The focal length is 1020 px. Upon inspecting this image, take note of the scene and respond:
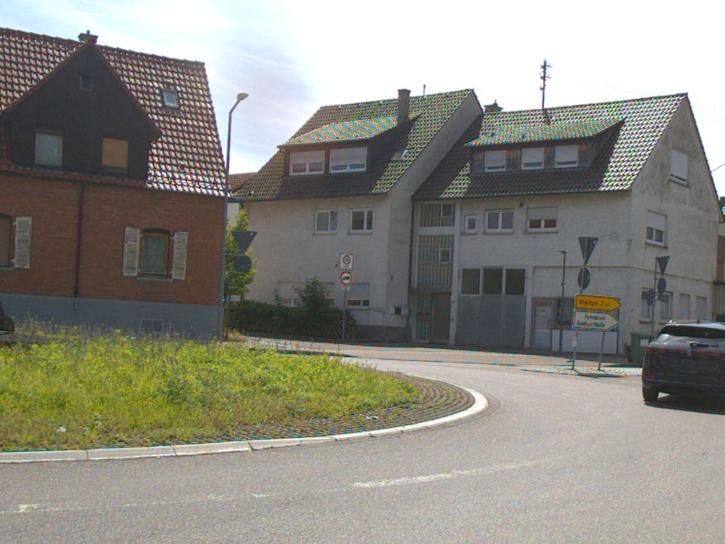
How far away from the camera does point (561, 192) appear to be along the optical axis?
40717 millimetres

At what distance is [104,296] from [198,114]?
761cm

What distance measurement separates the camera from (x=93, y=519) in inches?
275

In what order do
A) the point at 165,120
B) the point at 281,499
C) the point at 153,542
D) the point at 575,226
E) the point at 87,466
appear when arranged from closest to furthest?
the point at 153,542 → the point at 281,499 → the point at 87,466 → the point at 165,120 → the point at 575,226

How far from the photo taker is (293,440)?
1033 cm

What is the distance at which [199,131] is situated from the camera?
120 feet

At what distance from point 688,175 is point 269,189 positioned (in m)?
19.6

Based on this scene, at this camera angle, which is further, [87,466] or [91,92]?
[91,92]

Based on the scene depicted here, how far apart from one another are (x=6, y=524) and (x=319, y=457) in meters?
3.32

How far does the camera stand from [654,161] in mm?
41048

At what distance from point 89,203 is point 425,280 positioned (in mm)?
17206

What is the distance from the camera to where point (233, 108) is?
34.0m

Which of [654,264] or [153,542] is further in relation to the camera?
[654,264]

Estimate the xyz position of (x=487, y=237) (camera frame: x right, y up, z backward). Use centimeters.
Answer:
(540, 144, -4372)

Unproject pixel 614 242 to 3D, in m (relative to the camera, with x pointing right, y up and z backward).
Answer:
(9.93, 1.10, -39.71)

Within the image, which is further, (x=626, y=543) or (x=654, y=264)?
(x=654, y=264)

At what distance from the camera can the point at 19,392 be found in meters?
11.5

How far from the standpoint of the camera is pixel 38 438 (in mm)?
9553

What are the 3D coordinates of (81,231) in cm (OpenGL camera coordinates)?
(-874, 119, -3289)

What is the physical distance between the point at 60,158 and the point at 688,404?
22432 mm

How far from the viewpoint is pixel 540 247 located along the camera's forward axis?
41.8m

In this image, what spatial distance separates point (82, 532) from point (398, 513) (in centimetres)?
217

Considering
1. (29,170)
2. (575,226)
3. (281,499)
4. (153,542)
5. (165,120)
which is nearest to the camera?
(153,542)
